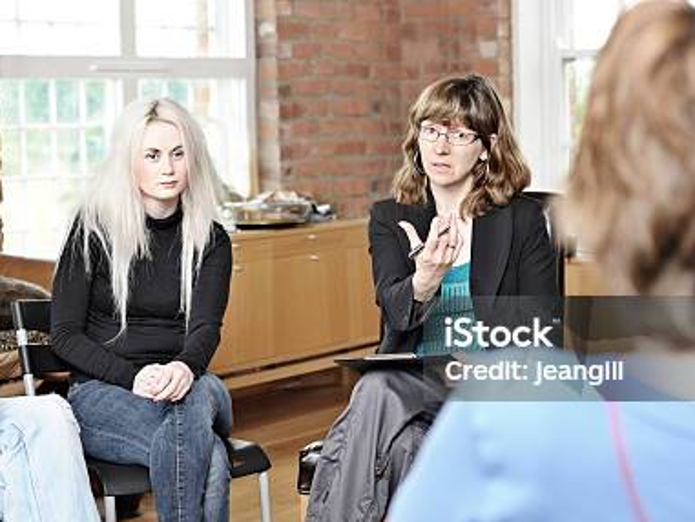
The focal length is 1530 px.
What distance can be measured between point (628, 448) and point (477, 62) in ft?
21.4

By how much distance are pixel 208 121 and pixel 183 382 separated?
3.57 metres

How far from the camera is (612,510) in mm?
1037

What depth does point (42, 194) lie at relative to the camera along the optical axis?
20.4 feet

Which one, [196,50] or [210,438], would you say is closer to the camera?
[210,438]

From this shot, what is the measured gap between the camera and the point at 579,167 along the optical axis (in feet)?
3.46

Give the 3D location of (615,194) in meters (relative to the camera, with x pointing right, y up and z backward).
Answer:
(0.18, 0.04, -1.02)

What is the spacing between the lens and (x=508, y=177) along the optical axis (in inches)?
147

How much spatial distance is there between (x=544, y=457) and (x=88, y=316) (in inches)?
108

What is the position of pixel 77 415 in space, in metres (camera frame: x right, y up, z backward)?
(-0.63, -0.36, -3.55)

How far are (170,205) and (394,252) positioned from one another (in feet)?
1.85

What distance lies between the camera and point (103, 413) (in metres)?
3.49

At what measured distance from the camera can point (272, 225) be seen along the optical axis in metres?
6.29

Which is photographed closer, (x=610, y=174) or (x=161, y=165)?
(x=610, y=174)

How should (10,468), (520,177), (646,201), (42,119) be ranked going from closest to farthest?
(646,201), (10,468), (520,177), (42,119)

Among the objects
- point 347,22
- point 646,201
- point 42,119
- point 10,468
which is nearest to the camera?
point 646,201

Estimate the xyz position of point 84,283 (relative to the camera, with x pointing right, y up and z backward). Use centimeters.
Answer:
(-63, -5, -364)

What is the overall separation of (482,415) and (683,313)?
0.52ft

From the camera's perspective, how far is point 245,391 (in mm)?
6587

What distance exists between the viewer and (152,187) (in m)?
3.67

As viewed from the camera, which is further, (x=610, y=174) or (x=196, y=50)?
(x=196, y=50)

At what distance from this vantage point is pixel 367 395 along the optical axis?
133 inches

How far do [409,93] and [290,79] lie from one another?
0.86 meters
